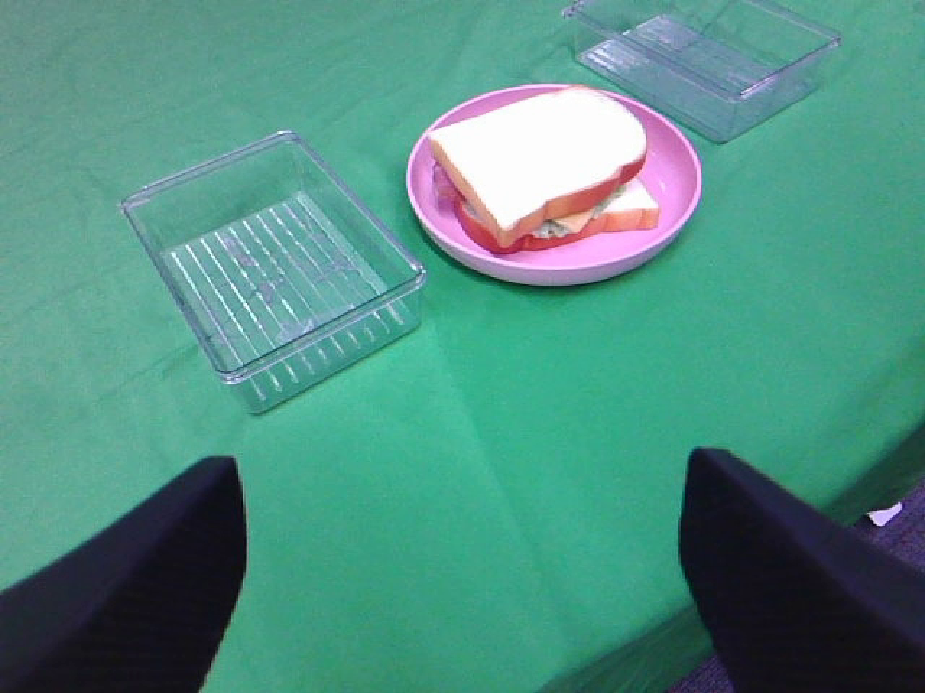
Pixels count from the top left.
Q1. What about the white bread slice at pixel (541, 158), within 20 inches of the jaw tips?
A1. Yes

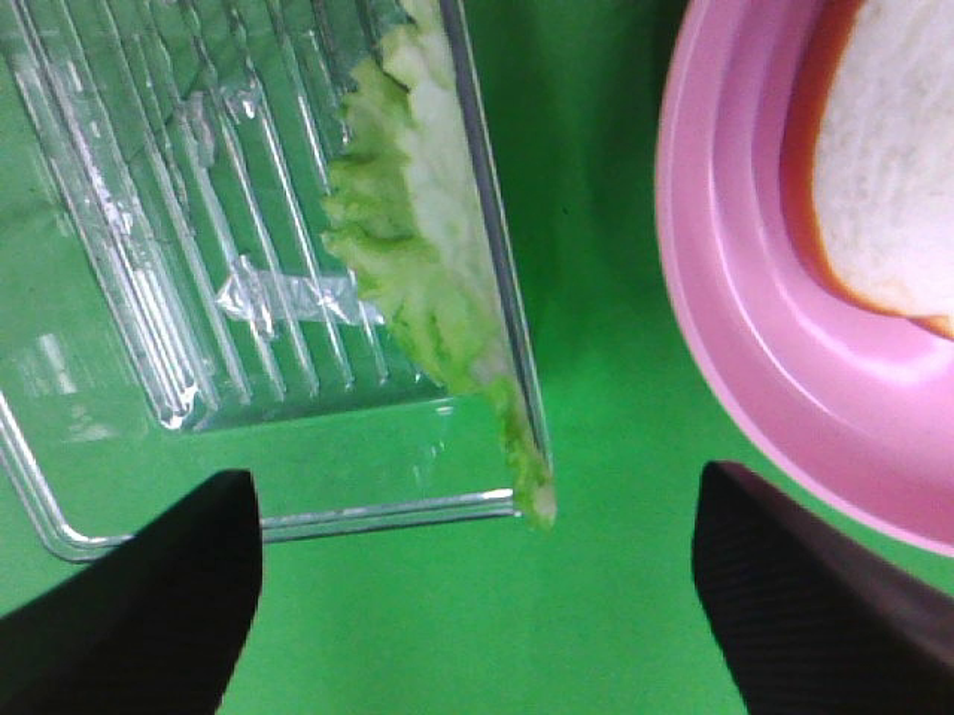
Q2. What about the white bread slice at pixel (883, 152), within 2 inches of the jaw tips?
A2. No

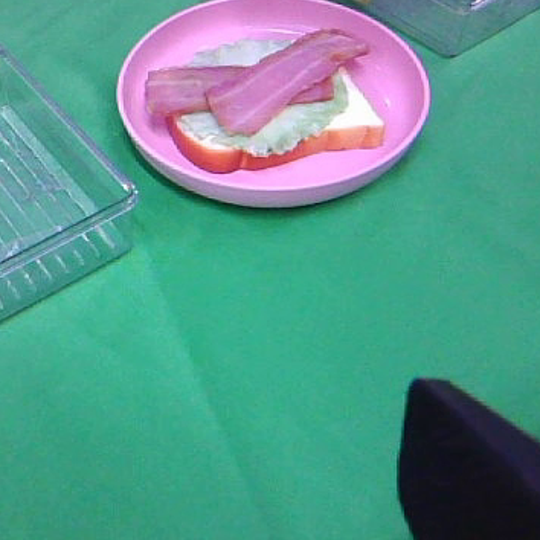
Q3. What about the bacon at pixel (246, 102), within 34 inches of the jaw tips?
A3. Yes

